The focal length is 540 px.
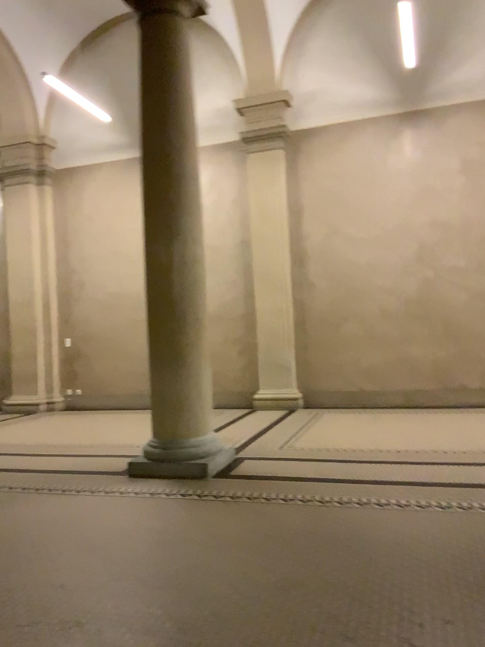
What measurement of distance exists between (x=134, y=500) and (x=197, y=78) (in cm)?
357

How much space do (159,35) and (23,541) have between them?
3963mm

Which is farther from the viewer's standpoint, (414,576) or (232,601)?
(414,576)

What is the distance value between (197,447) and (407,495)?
67.3 inches

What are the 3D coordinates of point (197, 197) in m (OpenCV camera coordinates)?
(-0.38, -1.03, 4.64)

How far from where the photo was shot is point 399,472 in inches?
165

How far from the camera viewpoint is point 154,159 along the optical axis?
15.1 ft

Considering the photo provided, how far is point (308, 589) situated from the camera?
2371 mm

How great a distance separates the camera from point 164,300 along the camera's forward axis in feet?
15.1

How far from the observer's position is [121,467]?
15.0ft

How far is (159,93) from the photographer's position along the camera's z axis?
4.56m

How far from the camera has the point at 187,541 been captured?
9.80 ft

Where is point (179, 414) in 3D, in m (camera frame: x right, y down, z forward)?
(-0.52, 0.82, 4.51)

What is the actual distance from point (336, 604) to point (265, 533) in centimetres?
88

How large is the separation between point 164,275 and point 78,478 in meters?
1.80

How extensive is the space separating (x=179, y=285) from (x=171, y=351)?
1.82 feet

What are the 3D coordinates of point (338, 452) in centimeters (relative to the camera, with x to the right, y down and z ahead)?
(86, 120, 475)

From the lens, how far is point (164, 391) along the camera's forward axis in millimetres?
4566

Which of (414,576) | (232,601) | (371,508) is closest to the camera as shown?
(232,601)

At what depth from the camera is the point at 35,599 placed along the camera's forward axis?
2371 millimetres

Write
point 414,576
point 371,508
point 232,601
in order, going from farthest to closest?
point 371,508
point 414,576
point 232,601
